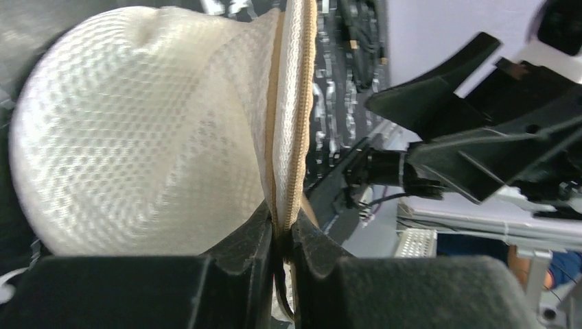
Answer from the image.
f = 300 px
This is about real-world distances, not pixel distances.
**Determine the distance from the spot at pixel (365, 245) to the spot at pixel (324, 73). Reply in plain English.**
Looks like 34.1 cm.

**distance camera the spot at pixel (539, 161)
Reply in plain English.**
About 20.6 cm.

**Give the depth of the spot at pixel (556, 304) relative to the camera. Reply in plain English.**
It's 73.0 cm away.

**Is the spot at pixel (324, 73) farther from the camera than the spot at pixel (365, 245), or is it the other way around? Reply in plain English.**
It's the spot at pixel (365, 245).

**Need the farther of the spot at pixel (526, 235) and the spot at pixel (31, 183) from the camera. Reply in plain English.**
The farther one is the spot at pixel (526, 235).

